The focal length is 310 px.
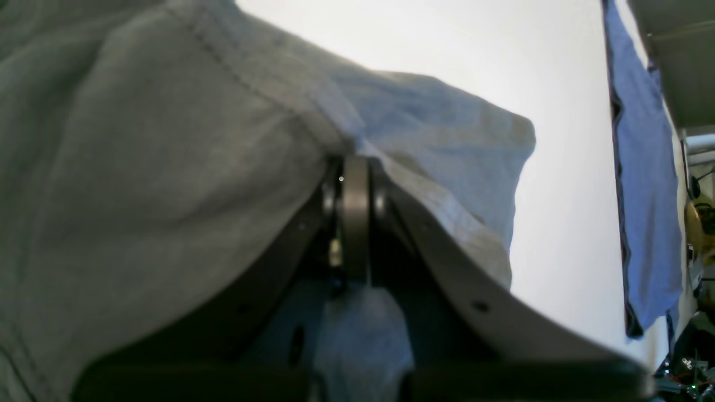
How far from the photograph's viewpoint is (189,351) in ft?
0.162

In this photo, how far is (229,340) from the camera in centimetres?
5.1

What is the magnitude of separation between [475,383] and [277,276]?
43 mm

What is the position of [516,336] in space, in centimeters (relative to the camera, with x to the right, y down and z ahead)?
(2.8, 2.3, 5.3)

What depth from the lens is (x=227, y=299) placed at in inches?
2.37

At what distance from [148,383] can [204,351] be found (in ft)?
0.036

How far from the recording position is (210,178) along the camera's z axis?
0.105 meters

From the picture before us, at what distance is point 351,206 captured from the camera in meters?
0.094

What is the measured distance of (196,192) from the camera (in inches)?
4.07

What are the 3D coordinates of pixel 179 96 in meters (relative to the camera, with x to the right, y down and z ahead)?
(-0.060, -0.035, 0.103)

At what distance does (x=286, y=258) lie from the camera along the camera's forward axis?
0.237 ft

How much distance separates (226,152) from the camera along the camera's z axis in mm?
108

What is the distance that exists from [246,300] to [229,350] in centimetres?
1.1

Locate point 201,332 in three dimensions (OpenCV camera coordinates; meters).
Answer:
(-0.027, 0.023, 0.053)

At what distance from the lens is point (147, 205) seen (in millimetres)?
97
